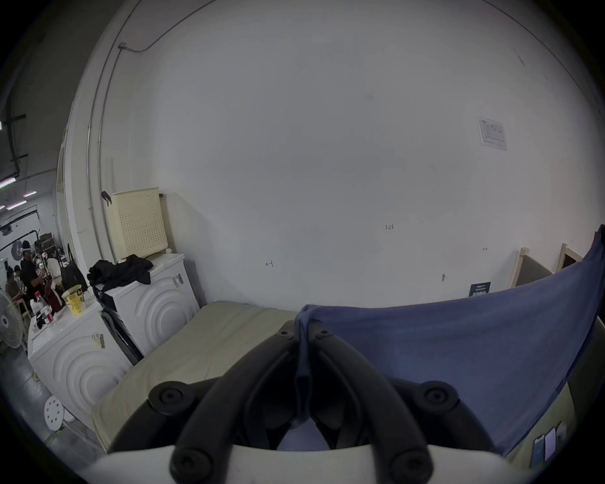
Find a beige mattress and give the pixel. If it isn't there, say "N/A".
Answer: (192, 350)
